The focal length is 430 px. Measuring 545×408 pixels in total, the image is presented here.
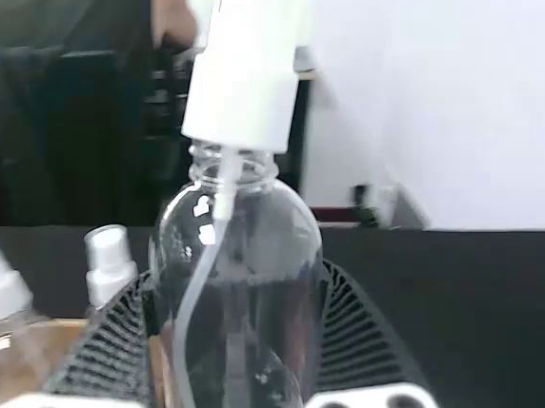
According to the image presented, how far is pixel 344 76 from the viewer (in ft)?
5.734

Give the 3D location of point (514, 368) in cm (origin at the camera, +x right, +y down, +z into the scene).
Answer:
(18.3, 12.4, 33.6)

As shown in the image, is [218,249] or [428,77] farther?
[428,77]

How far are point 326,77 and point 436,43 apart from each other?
0.668 metres

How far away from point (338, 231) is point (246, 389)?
400 millimetres

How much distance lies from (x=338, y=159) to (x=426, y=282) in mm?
1490

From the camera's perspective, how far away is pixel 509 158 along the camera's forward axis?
0.879 meters

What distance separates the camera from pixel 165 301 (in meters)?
0.105

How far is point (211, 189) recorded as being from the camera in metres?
0.101

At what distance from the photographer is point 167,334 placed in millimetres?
105

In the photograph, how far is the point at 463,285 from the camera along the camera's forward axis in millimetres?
420

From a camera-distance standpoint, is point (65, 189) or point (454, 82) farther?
point (454, 82)

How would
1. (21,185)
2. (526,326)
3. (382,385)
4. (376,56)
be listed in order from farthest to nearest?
(376,56), (21,185), (526,326), (382,385)

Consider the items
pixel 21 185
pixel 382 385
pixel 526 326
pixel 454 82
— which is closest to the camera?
pixel 382 385

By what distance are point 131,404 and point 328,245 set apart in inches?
16.02

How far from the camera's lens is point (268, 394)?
11.1 centimetres

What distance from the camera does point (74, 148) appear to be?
2.286ft

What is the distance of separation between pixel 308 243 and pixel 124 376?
52 mm

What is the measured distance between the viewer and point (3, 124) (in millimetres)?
638

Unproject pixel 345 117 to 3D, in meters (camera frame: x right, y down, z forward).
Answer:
(0.301, -0.359, 1.798)

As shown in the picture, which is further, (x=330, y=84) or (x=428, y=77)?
(x=330, y=84)

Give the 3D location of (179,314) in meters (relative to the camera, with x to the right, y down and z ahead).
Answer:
(-0.022, 0.026, 0.103)

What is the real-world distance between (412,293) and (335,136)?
1484 mm
